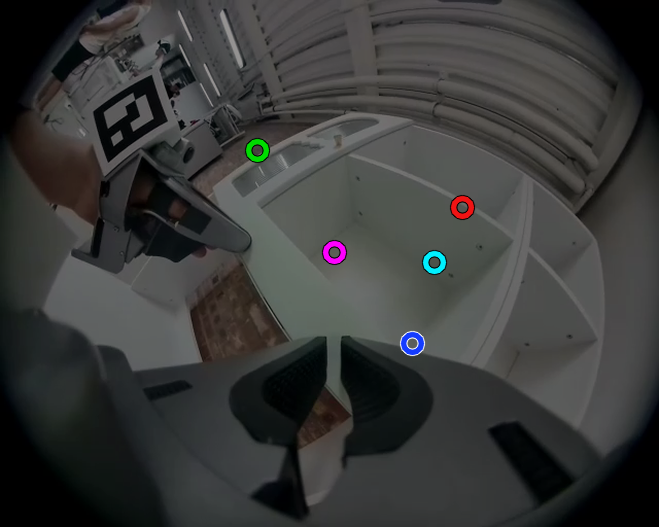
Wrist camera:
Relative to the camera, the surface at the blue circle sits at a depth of 32.9 cm.
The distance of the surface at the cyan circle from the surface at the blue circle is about 20.7 cm.
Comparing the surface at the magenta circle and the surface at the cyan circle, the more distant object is the surface at the magenta circle.
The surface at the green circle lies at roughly 140.9 cm from the camera.
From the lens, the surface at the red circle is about 20.8 cm away.
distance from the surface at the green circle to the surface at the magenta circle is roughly 172.9 cm
